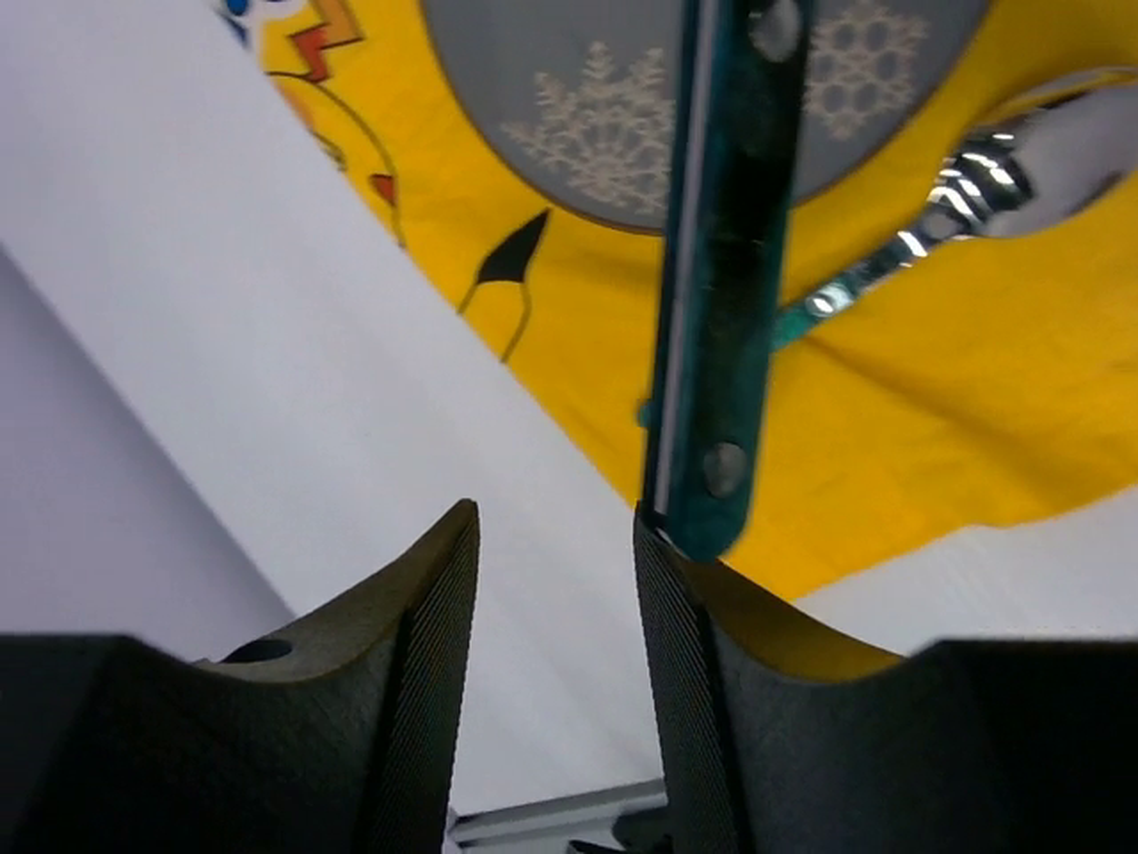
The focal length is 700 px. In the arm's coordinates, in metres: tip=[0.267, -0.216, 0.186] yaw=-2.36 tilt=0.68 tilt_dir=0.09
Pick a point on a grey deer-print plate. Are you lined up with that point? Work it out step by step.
Grey deer-print plate: at (566, 84)
Going straight down, the gripper lands at: (776, 319)
Error right in the picture ≈ -0.094 m
Error up in the picture ≈ 0.083 m
Picture right, in the arm's axes = (cos(yaw), sin(yaw)) = (cos(-2.36), sin(-2.36)) = (-0.710, -0.704)
Picture up, in the arm's axes = (-sin(yaw), cos(yaw)) = (0.704, -0.710)
Move = error right × picture right + error up × picture up = -0.094 × (-0.710, -0.704) + 0.083 × (0.704, -0.710) = (0.125, 0.007) m
New position = tip + move = (0.267, -0.216) + (0.125, 0.007) = (0.392, -0.209) m
Distance to move = √(0.125² + 0.007²) = 0.125 m
Lined up (within 0.02 m)? 0.125 ≥ 0.02, so no
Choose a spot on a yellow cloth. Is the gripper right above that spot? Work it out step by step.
Yellow cloth: at (969, 399)
Going straight down, the gripper lands at: (776, 319)
Error right in the picture ≈ 0.073 m
Error up in the picture ≈ -0.020 m
Picture right, in the arm's axes = (cos(yaw), sin(yaw)) = (cos(-2.36), sin(-2.36)) = (-0.710, -0.704)
Picture up, in the arm's axes = (-sin(yaw), cos(yaw)) = (0.704, -0.710)
Move = error right × picture right + error up × picture up = 0.073 × (-0.710, -0.704) + (-0.020) × (0.704, -0.710) = (-0.066, -0.037) m
New position = tip + move = (0.267, -0.216) + (-0.066, -0.037) = (0.201, -0.253) m
Distance to move = √((-0.066)² + (-0.037)²) = 0.076 m
Lined up (within 0.02 m)? 0.076 ≥ 0.02, so no
